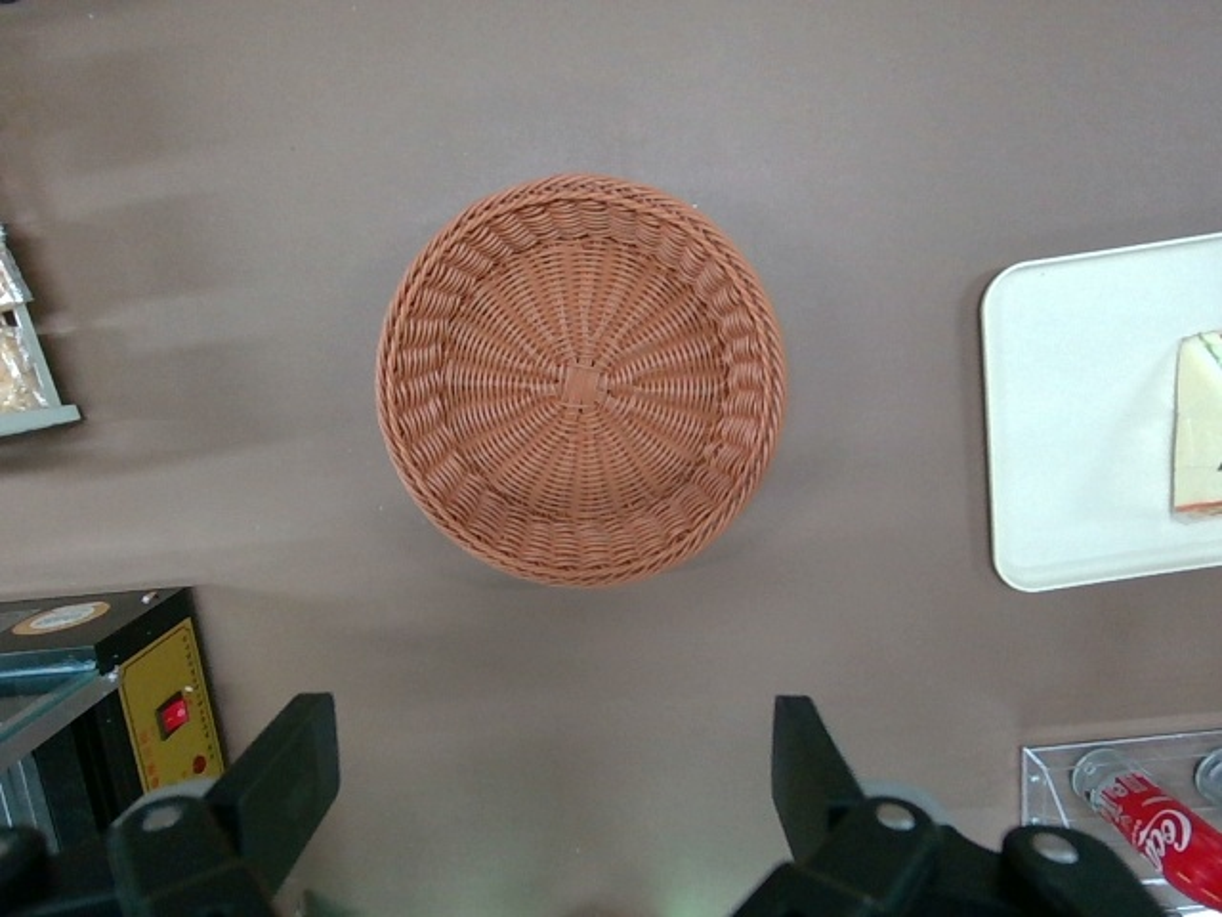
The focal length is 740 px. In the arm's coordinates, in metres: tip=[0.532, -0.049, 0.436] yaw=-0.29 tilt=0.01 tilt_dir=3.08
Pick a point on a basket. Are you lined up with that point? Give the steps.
Basket: at (583, 362)
Going straight down, the gripper lands at: (605, 443)
Error right in the picture ≈ -0.016 m
Error up in the picture ≈ 0.064 m
Picture right, in the arm's axes = (cos(yaw), sin(yaw)) = (cos(-0.29), sin(-0.29)) = (0.958, -0.286)
Picture up, in the arm's axes = (-sin(yaw), cos(yaw)) = (0.286, 0.958)
Move = error right * picture right + error up * picture up = -0.016 * (0.958, -0.286) + 0.064 * (0.286, 0.958) = (0.003, 0.066) m
New position = tip + move = (0.532, -0.049) + (0.003, 0.066) = (0.535, 0.017) m
Length of the move = sqrt(0.003^2 + 0.066^2) = 0.066 m
Lined up (within 0.02 m)? 0.066 >= 0.02, so no
